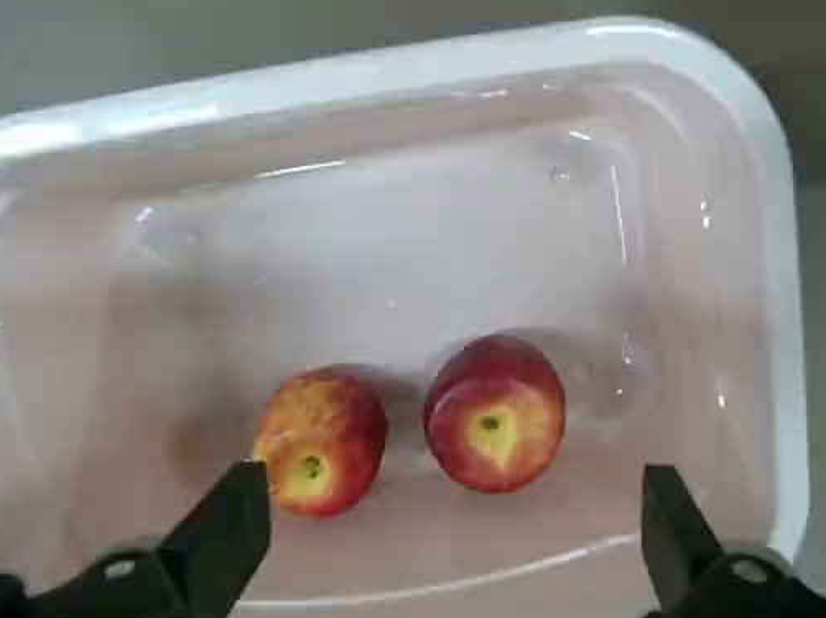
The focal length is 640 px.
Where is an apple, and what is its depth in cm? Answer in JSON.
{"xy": [496, 405], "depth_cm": 30.4}
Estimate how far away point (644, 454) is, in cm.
36.8
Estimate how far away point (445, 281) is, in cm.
36.0
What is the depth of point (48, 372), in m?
0.288
